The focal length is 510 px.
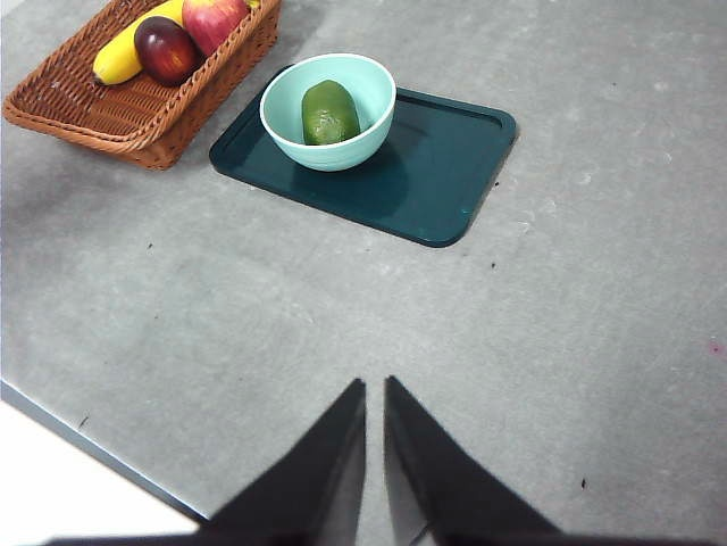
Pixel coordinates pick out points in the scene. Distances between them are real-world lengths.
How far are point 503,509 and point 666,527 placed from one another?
0.297 m

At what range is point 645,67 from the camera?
1.665 feet

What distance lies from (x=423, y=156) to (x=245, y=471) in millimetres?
304

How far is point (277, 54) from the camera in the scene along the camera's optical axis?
594 millimetres

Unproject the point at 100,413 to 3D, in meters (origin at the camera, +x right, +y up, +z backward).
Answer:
(-0.199, -0.104, -0.377)

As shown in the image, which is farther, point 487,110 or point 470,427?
point 487,110

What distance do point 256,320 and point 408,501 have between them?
33.0 cm

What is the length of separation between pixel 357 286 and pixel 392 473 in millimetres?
305

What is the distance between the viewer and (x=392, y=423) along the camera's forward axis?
0.328 ft

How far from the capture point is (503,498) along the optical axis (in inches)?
2.88

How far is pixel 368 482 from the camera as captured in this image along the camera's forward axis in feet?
1.080

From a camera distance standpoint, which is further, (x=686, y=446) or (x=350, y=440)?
(x=686, y=446)

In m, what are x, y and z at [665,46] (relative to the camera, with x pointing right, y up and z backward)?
(0.296, 0.228, -0.521)

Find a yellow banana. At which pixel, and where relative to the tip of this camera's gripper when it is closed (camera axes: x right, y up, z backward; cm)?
[127, 46], offset (-26.1, 26.9, -42.4)

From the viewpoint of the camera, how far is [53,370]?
40.2 cm

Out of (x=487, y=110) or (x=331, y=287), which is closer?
(x=331, y=287)

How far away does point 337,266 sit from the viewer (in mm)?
423

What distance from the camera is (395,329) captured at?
1.268 feet
